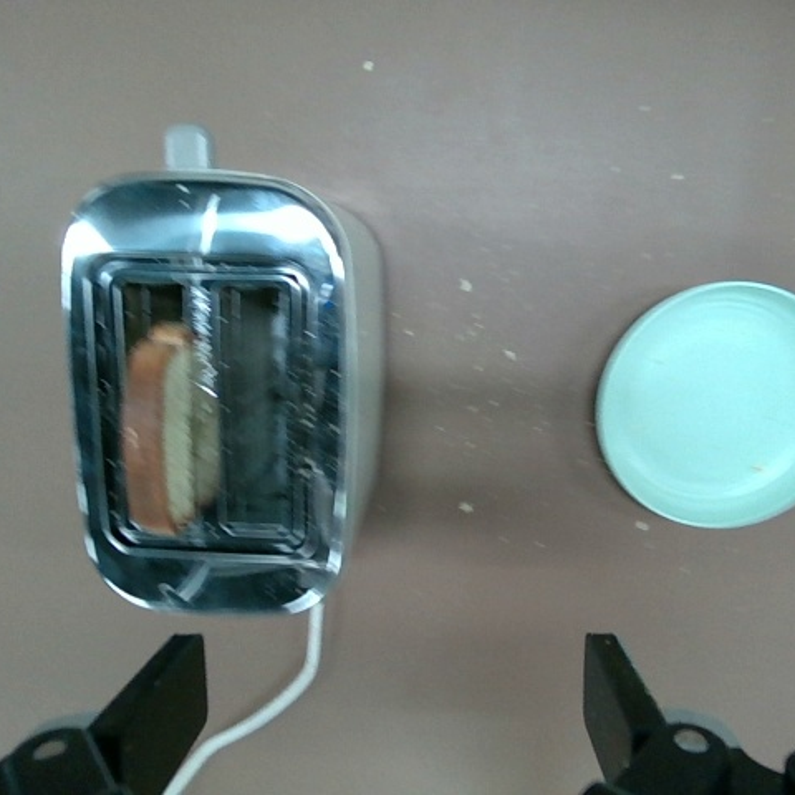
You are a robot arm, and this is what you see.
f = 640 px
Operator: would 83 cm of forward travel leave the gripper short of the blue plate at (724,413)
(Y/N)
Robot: N
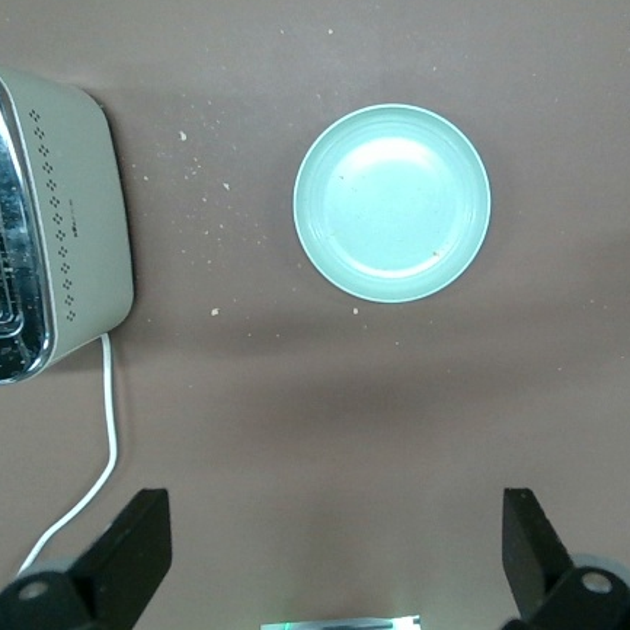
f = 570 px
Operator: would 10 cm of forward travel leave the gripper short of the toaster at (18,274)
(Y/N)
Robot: Y
